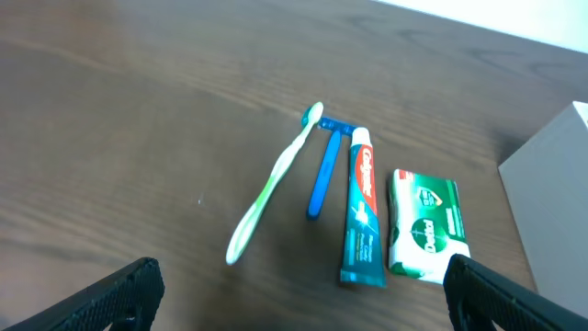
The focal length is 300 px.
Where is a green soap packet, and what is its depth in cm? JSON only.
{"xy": [427, 233], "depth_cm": 22.1}
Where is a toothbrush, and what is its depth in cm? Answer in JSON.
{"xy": [243, 231], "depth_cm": 22.1}
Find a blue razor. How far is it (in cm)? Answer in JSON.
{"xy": [342, 129], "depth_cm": 30.2}
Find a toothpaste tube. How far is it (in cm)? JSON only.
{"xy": [362, 269], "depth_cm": 21.8}
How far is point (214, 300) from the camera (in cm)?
20.0
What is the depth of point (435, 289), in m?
0.23
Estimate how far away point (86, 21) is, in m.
0.37
